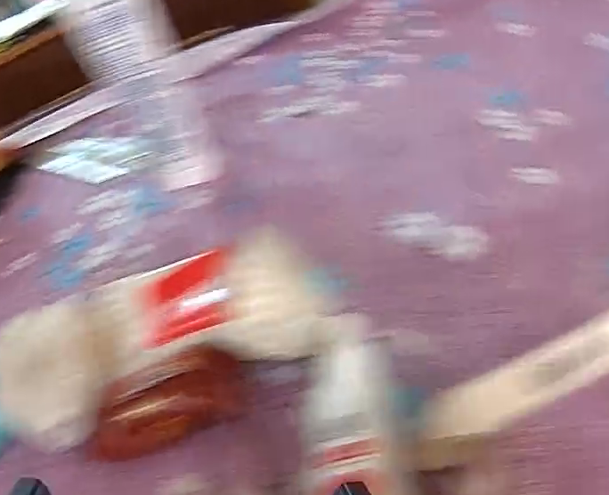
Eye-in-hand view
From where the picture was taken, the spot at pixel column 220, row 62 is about 56.8 cm away.
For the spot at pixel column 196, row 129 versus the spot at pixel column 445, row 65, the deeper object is the spot at pixel column 445, row 65.
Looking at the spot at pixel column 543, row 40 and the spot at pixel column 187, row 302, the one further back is the spot at pixel column 543, row 40.
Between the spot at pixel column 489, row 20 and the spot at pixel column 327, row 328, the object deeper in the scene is the spot at pixel column 489, row 20.
